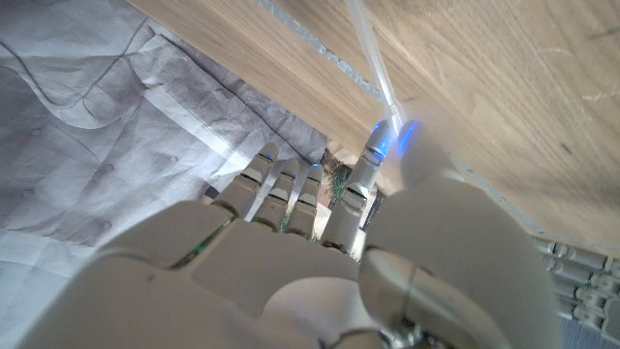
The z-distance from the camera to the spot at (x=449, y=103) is 24.7 cm.
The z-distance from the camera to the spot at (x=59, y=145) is 36.5 cm.
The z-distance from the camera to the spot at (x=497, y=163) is 31.6 cm.
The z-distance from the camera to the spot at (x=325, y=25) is 22.6 cm.
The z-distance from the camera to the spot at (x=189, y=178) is 46.1 cm.
